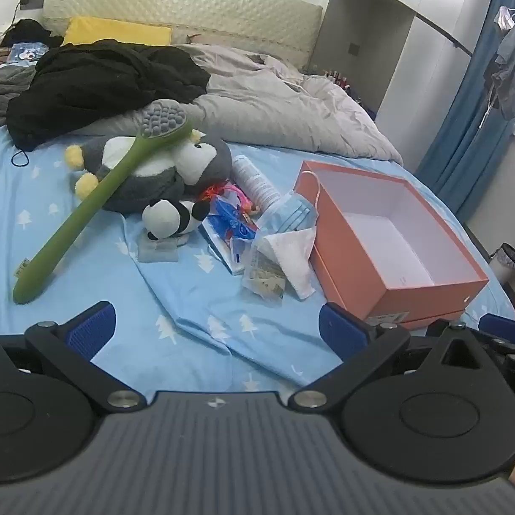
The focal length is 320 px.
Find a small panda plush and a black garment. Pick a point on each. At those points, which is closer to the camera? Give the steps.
Small panda plush: at (166, 216), depth ~ 48.2 cm
Black garment: at (81, 85), depth ~ 62.8 cm
Comparison: 48.2 < 62.8
Answer: small panda plush
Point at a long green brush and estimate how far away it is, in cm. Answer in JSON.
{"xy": [166, 125], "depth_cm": 53.8}
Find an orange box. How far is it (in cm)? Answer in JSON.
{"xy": [386, 257], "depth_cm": 62.1}
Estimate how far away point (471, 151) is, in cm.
175.9
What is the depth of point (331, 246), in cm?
50.2
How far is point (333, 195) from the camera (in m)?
0.682
